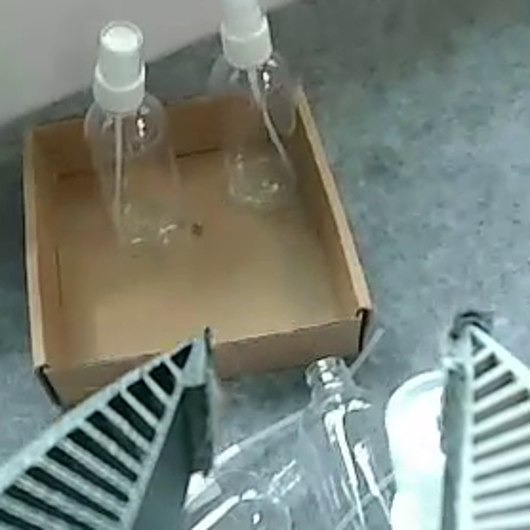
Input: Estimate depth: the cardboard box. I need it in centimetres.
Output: 41.8
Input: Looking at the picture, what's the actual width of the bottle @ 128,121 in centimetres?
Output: 3.7
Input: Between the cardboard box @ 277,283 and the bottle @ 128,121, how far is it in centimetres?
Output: 10.5
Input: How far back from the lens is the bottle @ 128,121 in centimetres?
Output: 39.6
